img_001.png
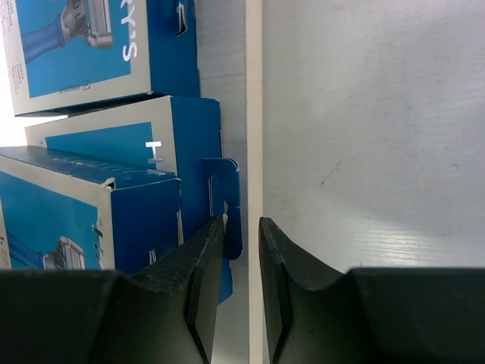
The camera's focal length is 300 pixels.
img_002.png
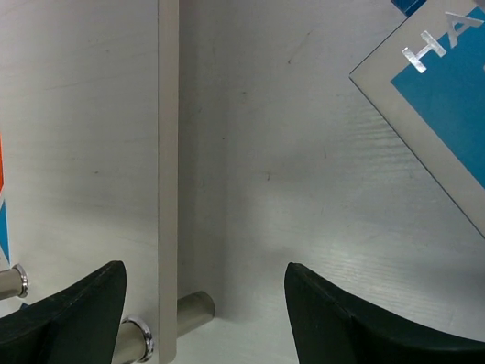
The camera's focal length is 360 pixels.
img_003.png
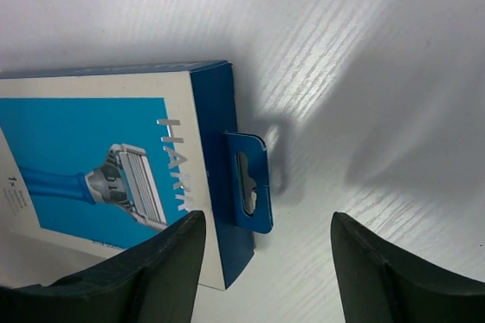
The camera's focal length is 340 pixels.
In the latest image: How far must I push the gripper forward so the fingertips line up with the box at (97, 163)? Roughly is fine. 36 mm
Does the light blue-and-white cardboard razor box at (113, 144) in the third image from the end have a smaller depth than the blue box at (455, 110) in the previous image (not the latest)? Nope
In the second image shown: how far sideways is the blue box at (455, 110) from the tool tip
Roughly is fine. 99 mm to the right
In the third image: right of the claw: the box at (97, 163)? Nope
